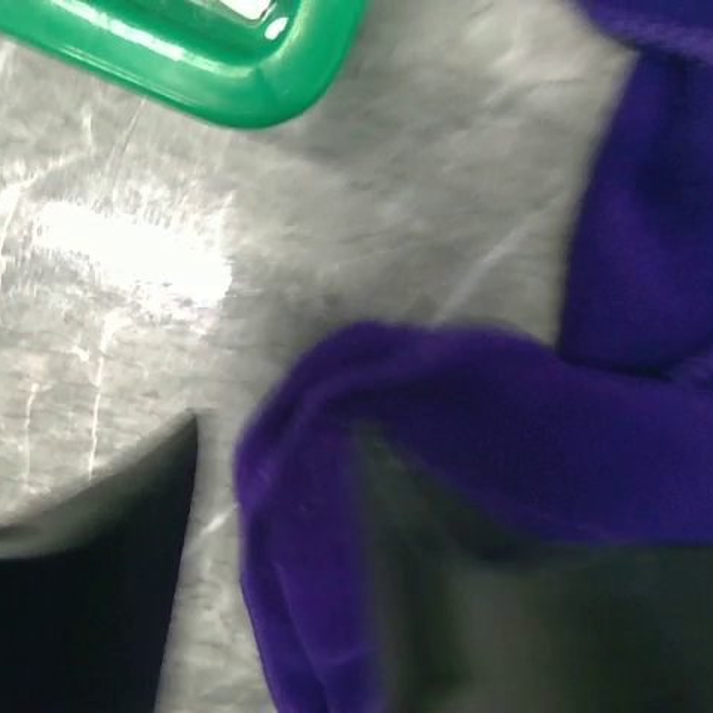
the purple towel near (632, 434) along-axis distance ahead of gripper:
1 centimeter
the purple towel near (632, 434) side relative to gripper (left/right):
right
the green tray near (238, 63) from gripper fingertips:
9 centimeters
